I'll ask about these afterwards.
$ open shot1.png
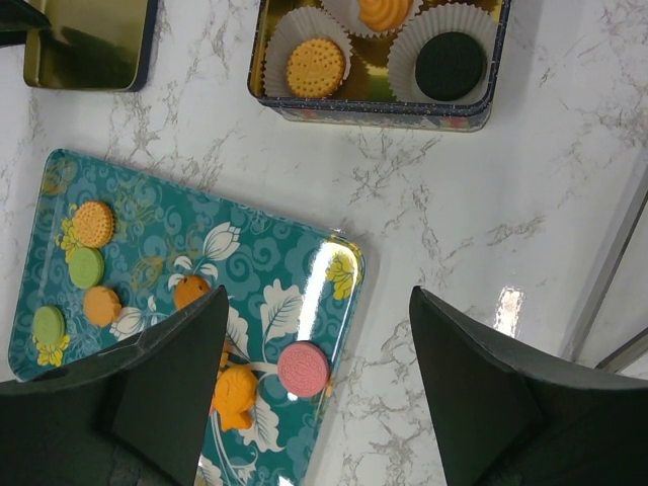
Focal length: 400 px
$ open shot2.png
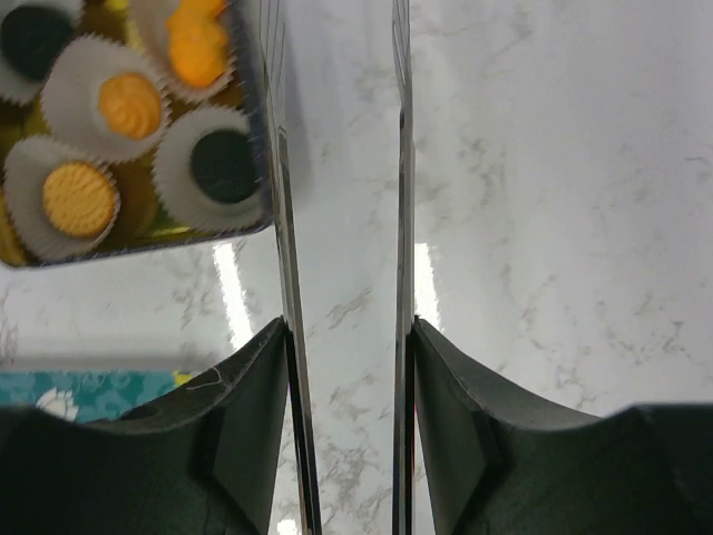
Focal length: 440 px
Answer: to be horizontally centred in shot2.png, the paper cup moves right.
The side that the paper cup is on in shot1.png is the right.
